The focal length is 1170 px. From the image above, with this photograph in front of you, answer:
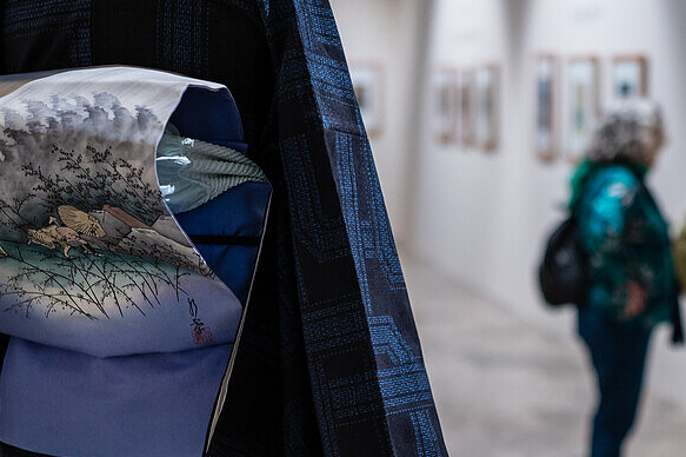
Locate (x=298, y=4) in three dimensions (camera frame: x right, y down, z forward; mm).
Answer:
(-59, -305, 1617)

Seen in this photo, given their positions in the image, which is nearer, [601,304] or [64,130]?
[64,130]

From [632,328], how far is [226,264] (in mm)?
2752

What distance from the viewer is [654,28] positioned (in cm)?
664

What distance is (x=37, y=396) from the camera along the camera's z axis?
171cm

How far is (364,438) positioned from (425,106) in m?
11.2

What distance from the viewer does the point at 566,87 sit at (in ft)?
26.4

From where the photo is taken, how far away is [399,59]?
45.2 feet

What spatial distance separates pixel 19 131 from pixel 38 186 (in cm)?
7

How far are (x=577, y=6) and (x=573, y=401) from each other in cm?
290

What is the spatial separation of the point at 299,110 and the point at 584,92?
636 cm

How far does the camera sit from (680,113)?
6.33 meters

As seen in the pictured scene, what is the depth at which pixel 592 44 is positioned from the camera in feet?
25.0

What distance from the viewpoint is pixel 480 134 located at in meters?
10.3

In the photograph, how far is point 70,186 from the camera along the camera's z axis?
1499mm

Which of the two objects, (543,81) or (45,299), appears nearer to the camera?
(45,299)

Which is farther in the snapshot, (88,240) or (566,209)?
(566,209)

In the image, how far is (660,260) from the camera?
403cm

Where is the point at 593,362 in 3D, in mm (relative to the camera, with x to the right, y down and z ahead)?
(917, 489, 4208)

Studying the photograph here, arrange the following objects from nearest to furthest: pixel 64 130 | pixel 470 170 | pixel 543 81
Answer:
pixel 64 130
pixel 543 81
pixel 470 170

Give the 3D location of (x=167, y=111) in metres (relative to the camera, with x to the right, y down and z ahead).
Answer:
(-0.21, -0.14, 1.43)

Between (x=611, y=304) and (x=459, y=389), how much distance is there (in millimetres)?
2791

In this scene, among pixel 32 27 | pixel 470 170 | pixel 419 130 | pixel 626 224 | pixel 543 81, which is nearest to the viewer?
pixel 32 27
